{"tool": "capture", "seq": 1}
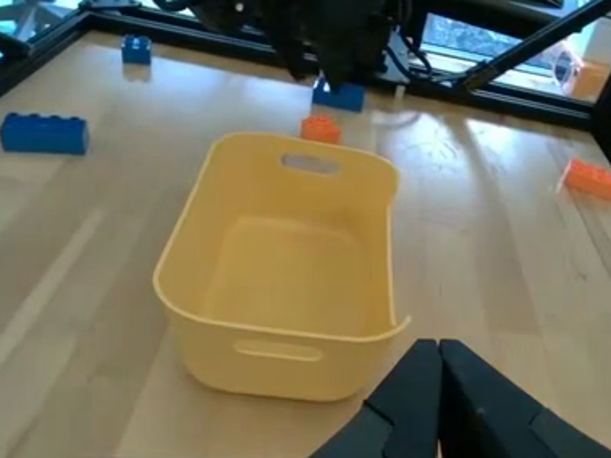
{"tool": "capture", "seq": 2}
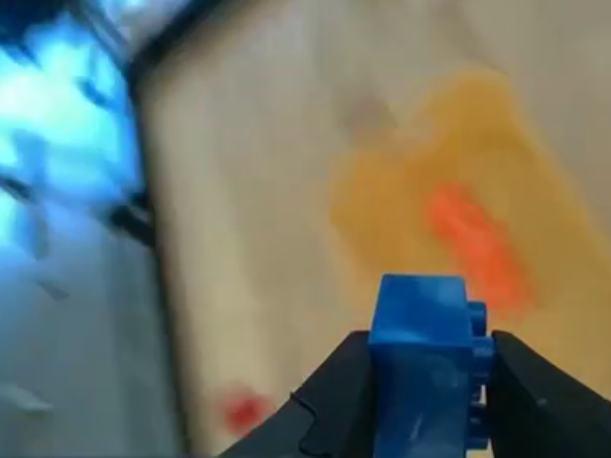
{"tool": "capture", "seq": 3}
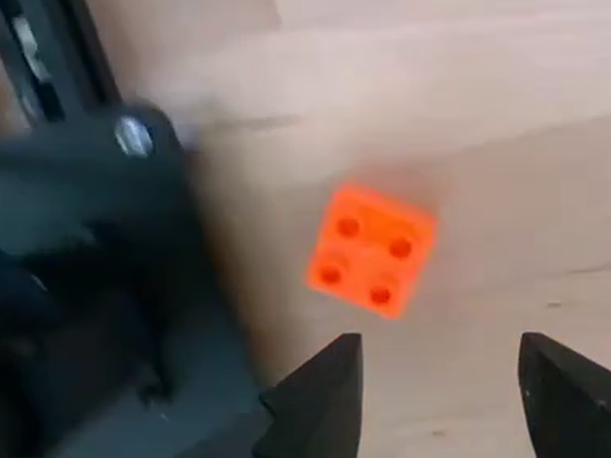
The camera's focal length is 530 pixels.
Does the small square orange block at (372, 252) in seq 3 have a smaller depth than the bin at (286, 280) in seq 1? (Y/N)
Y
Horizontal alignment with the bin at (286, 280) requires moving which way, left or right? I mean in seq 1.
left
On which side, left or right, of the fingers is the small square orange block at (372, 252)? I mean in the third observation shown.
left
